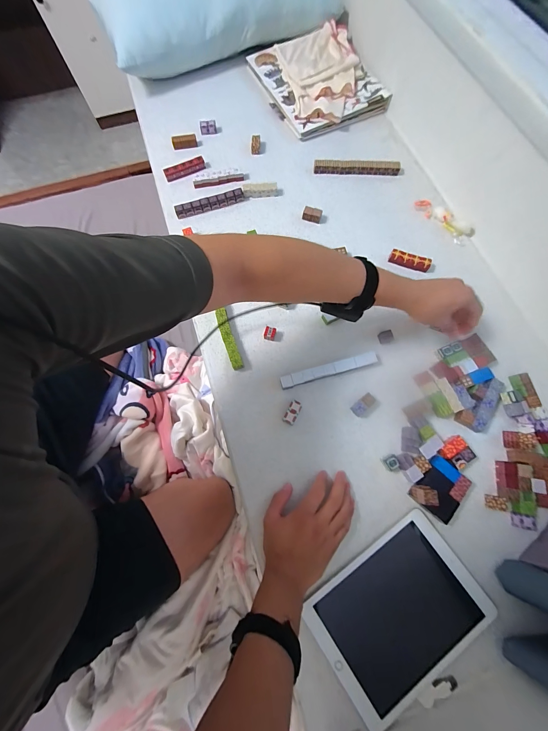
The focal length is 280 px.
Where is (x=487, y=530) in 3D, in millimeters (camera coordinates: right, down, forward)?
(342, 262, 476)

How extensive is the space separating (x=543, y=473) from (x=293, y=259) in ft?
1.753

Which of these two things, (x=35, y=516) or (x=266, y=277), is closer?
(x=35, y=516)

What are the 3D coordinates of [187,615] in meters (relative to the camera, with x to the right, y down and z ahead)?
(-0.172, 0.493, 0.578)

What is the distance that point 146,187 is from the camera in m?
1.081

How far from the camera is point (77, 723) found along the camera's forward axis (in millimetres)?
530

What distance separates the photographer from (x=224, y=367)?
55.2 cm

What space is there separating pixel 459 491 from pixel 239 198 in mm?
745

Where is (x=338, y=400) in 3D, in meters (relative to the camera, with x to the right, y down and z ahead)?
(0.118, 0.062, 0.533)

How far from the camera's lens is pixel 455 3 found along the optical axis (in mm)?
599

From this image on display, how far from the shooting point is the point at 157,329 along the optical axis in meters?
0.299

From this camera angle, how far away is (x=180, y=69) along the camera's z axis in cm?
81.7

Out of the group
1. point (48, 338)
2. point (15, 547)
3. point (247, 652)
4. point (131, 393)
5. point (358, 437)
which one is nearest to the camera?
point (48, 338)

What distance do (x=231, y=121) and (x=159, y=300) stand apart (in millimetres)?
799

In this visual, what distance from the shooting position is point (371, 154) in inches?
28.59

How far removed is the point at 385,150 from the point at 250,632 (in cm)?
99.8

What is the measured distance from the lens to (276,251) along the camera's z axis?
0.341 meters

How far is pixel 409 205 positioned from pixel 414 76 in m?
0.413

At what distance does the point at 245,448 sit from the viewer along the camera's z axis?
503mm

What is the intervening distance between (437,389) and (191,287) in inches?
18.26

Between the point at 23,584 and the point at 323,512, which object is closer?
the point at 23,584

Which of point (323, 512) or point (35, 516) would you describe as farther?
point (323, 512)

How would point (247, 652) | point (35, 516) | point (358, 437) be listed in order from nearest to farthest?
point (35, 516) → point (247, 652) → point (358, 437)
